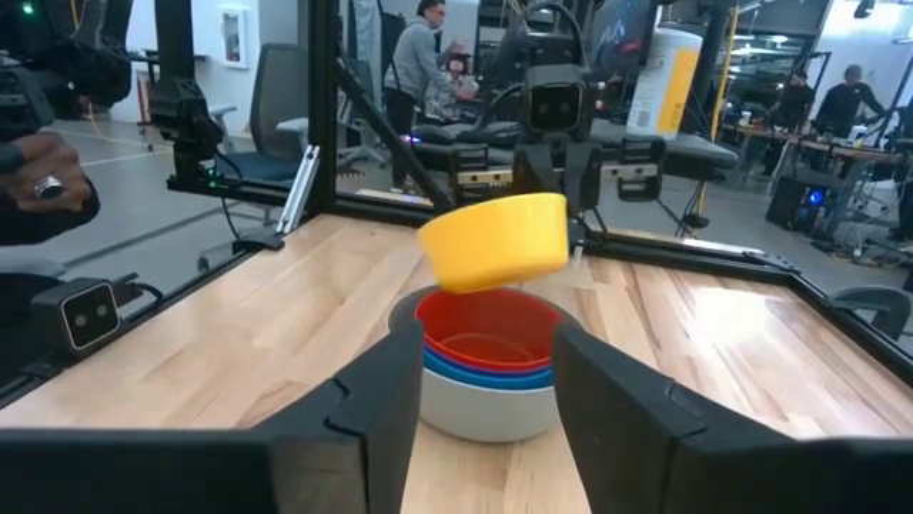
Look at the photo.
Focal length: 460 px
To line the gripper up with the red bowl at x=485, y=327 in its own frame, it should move 1.7 cm to the right and 13.6 cm down.
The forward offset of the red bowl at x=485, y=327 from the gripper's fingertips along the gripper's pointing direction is 25.3 cm.
